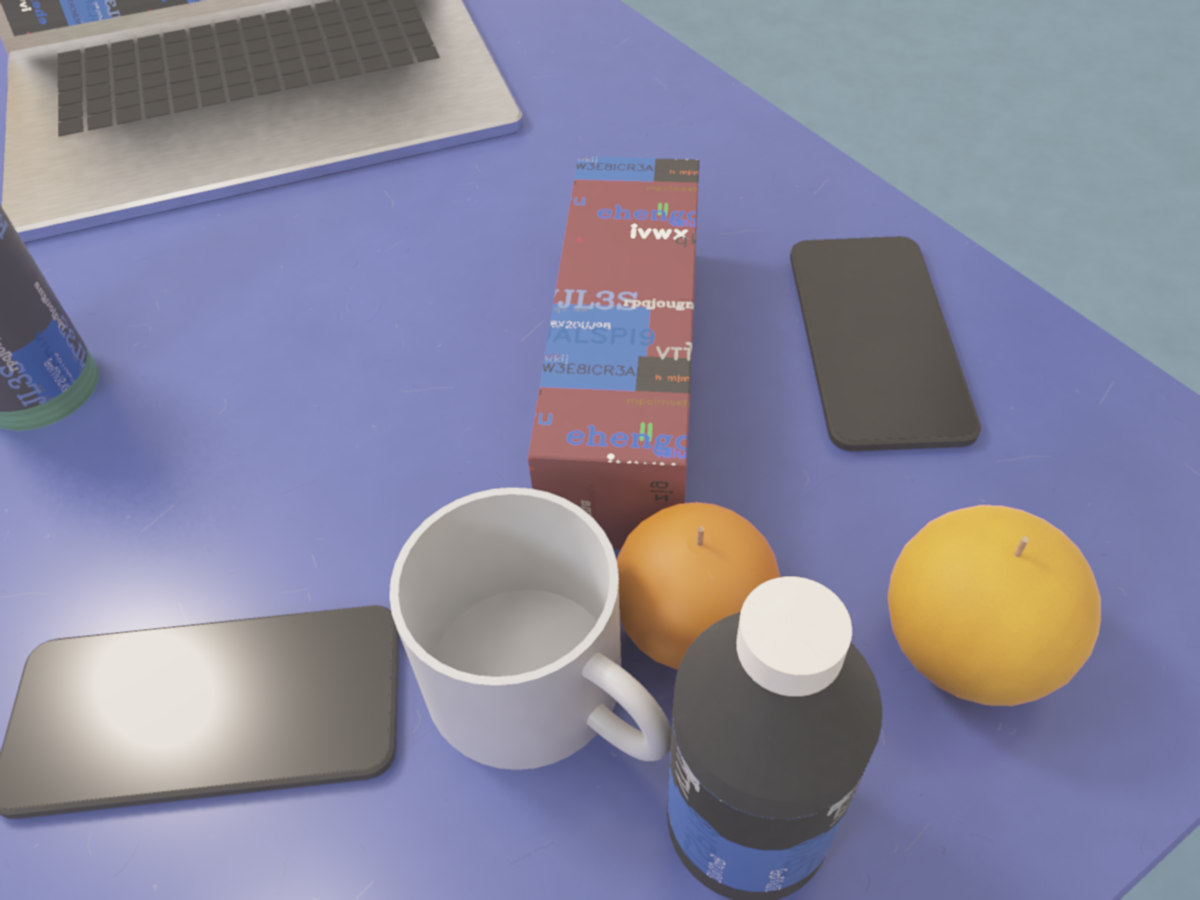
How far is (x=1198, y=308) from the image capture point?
146.3 centimetres

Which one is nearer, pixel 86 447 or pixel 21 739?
pixel 21 739

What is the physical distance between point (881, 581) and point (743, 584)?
0.10 meters

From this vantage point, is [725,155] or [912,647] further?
[725,155]

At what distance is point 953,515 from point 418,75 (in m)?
0.50

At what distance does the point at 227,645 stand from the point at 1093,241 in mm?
1508

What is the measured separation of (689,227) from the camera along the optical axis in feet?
1.69

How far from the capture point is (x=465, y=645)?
1.448ft

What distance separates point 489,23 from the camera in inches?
30.65

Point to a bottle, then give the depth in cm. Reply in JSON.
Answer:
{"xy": [769, 741], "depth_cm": 28.7}

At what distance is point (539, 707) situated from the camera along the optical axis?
369mm

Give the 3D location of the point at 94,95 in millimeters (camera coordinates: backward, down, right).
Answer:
(-708, -248, -354)

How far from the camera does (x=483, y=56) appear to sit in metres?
0.73

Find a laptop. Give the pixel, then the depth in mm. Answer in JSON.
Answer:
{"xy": [227, 99], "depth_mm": 702}

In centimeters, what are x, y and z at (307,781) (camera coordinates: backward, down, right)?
(-40.3, 13.2, -11.6)

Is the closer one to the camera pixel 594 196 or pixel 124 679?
pixel 124 679

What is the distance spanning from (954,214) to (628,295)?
129.1 centimetres

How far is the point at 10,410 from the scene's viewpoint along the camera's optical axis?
0.52 m

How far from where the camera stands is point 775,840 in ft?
1.05
